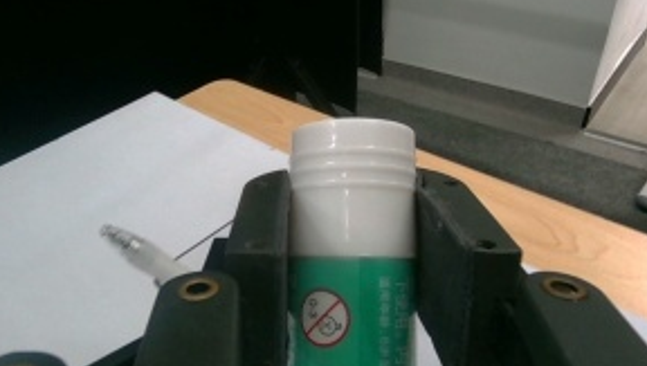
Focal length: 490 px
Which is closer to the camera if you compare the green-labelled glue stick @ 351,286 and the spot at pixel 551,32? The nearer one is the green-labelled glue stick @ 351,286.
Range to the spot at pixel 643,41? About 76.8 in.
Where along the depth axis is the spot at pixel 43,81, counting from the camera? Around 35.8 in.
